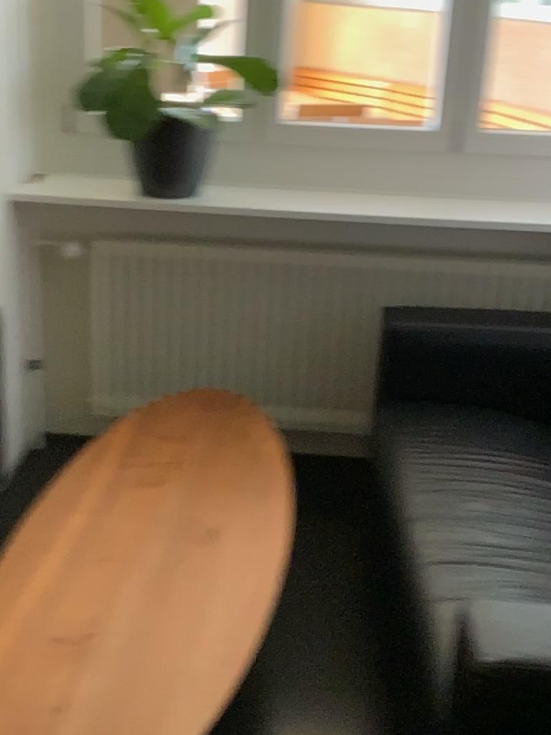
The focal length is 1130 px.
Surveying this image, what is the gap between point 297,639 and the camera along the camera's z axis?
282 cm

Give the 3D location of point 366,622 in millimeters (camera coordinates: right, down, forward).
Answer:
(222, 629, 2843)

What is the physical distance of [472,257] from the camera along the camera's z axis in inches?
136

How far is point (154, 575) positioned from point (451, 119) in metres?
1.87

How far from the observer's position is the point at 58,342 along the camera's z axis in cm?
367

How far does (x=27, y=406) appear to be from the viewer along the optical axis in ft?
12.4

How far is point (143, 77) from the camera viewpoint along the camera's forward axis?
3237 mm

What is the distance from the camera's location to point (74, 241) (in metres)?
3.52

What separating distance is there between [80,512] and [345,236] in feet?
4.28

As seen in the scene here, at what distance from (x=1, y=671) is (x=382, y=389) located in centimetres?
154

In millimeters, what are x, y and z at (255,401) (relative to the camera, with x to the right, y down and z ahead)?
(-66, 105, 3628)

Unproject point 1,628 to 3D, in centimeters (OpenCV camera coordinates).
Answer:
(-51, 48, 208)

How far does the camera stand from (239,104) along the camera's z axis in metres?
3.37

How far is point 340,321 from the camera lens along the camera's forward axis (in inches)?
140

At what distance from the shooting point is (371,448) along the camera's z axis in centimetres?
306
